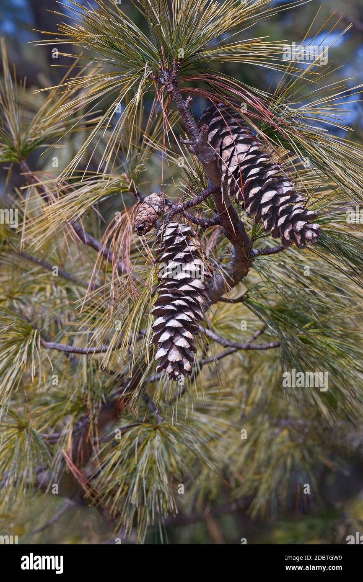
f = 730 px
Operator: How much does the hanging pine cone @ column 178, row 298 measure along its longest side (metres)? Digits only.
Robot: 0.135
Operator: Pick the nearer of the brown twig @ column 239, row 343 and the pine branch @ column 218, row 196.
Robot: pine branch
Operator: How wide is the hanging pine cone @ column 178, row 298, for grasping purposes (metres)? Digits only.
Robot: 0.043
